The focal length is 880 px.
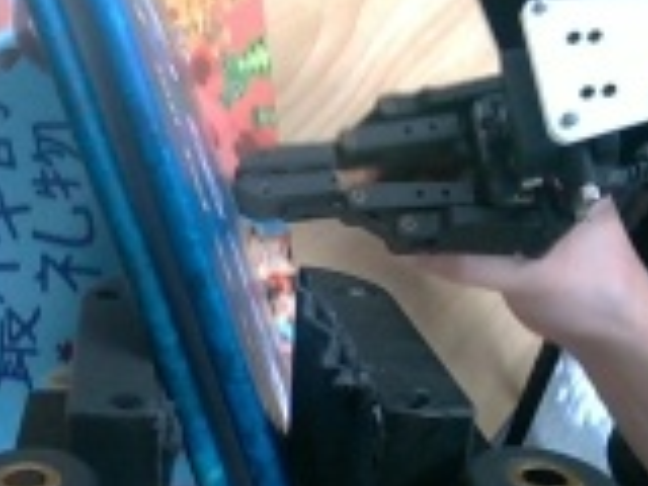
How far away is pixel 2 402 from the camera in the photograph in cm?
27.4

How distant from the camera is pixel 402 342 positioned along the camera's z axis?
94mm

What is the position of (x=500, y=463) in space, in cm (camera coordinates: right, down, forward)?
(1.5, 1.9, 7.8)

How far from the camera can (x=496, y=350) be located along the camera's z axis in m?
0.539

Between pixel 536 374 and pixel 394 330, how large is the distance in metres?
0.479

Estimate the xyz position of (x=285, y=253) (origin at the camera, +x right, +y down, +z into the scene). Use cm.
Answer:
(-1.8, 0.5, 40.0)

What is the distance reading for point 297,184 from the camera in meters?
0.368

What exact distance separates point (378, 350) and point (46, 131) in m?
0.246

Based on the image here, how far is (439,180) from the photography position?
0.377 m

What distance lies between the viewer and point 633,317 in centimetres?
40.7

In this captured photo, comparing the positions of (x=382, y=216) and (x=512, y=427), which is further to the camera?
(x=512, y=427)

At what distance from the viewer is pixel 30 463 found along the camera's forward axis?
0.071m

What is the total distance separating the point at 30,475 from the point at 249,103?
0.330 m

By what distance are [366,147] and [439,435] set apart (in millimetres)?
293

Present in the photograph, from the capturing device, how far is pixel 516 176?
0.349 m

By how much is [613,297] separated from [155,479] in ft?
1.156

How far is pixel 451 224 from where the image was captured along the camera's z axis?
1.191 feet

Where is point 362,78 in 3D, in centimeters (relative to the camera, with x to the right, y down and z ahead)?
(1.8, -8.6, 48.9)

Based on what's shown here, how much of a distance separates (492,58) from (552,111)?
11.37 inches
